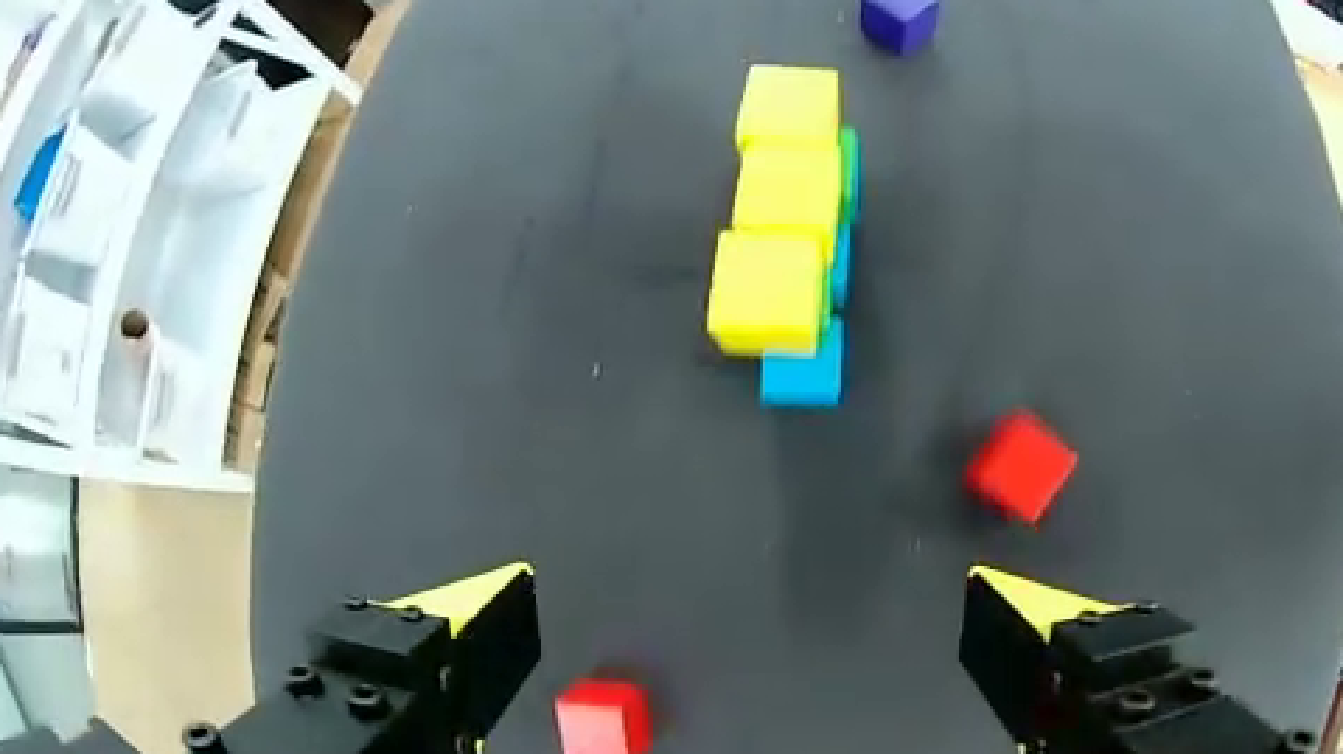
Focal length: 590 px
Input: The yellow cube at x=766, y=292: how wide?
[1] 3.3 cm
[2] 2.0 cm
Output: [1]
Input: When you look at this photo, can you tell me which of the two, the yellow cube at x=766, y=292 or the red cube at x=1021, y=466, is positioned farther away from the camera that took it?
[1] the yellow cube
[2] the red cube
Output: [2]
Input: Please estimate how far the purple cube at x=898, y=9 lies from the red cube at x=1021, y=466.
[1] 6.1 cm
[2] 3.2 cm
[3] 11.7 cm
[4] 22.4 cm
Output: [4]
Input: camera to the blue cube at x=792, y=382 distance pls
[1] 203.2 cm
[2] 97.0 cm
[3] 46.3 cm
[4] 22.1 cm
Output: [4]
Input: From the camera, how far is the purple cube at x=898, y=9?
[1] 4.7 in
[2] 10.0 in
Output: [2]
